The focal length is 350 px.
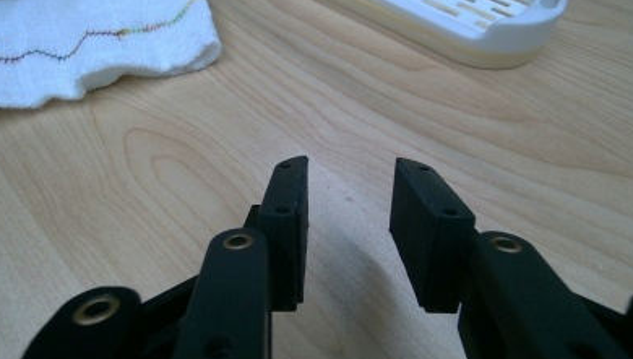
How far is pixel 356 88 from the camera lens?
0.168 metres

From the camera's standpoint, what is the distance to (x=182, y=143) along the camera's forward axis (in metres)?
0.150

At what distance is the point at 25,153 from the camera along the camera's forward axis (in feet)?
0.485

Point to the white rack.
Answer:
(465, 18)

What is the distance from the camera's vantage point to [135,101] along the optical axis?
164 millimetres

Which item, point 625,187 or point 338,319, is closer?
point 338,319

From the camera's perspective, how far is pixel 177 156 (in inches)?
5.75

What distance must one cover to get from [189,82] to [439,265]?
0.147m

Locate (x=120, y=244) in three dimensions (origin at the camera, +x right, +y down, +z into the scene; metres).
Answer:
(-0.069, 0.023, 0.125)

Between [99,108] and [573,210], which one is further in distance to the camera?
[99,108]

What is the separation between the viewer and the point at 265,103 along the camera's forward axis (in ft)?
0.535

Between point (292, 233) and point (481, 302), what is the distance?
37mm

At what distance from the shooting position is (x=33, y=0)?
188mm

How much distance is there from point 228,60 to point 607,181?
0.177 m

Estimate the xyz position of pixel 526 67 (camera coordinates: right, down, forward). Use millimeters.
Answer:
(107, -57, 175)

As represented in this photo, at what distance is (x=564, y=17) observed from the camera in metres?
0.201

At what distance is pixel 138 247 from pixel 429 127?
12.4 centimetres

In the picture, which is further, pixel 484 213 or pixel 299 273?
pixel 484 213
